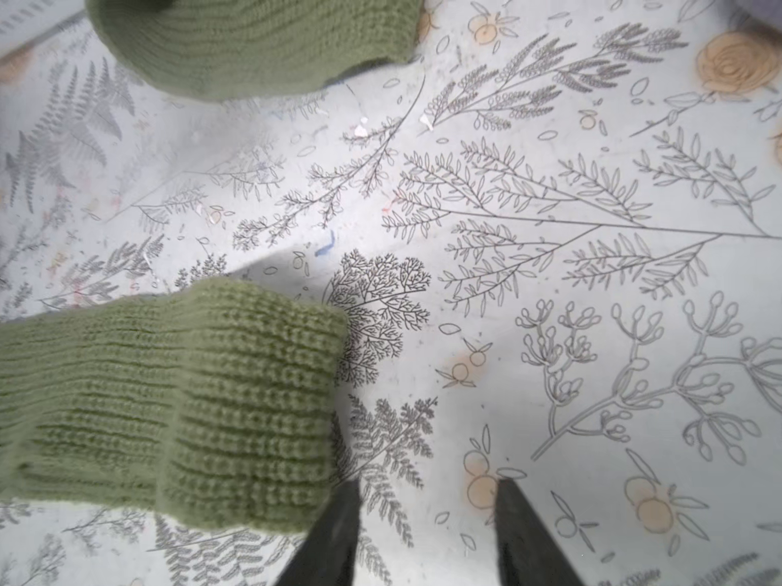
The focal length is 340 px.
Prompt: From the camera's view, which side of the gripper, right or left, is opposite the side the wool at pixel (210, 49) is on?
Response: right

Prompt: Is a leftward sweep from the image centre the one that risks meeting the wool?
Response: yes

